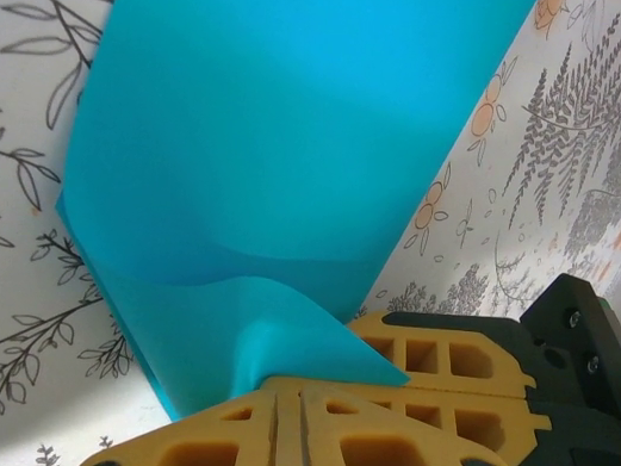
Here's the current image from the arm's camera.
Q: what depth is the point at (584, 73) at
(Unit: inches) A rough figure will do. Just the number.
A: 8
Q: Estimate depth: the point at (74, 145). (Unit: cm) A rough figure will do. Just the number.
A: 7
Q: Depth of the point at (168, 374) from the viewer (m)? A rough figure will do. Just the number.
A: 0.09
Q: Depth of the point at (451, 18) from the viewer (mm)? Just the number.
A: 113
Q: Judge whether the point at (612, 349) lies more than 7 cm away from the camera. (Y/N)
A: Y
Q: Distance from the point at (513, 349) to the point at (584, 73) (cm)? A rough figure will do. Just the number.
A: 14
